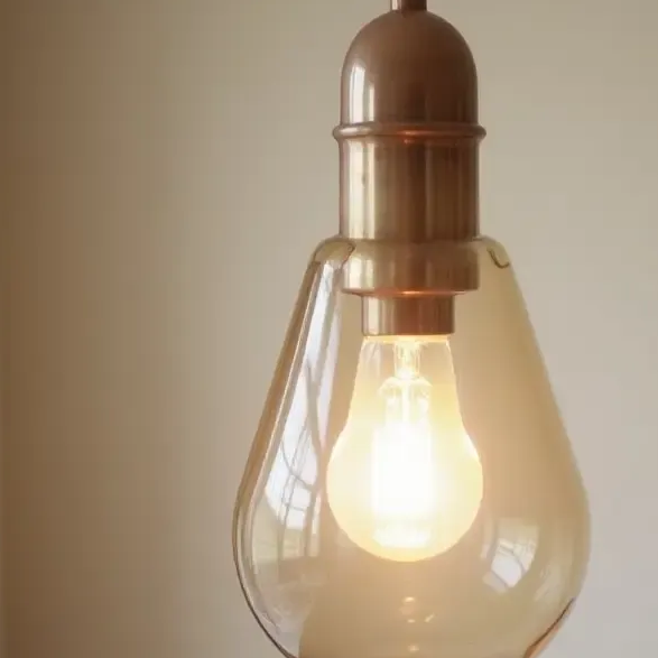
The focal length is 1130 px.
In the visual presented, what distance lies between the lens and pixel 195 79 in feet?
5.20

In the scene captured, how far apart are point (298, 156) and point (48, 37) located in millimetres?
397

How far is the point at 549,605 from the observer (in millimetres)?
514

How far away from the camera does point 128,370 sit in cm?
163

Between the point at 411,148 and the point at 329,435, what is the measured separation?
0.44 ft

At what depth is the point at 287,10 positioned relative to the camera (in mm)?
1559

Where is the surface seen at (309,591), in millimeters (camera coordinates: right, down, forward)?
(-8, 116, 505)

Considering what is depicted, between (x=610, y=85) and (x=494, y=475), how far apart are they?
1119 mm

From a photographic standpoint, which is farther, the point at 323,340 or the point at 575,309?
the point at 575,309

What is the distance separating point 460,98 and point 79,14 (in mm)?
1212

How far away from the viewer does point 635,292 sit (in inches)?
59.9

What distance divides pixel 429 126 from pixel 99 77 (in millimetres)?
1189

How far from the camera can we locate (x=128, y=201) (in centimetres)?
161

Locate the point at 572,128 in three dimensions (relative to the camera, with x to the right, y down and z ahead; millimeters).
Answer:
(333, -275, 1519)

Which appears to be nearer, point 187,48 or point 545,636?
point 545,636

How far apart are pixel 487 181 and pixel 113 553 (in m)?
0.75

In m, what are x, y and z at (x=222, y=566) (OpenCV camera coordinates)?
(-0.15, 0.34, 1.63)

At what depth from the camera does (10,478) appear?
1675mm

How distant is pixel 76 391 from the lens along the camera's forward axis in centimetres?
165

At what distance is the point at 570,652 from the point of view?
157cm

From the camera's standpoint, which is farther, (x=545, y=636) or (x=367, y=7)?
(x=367, y=7)
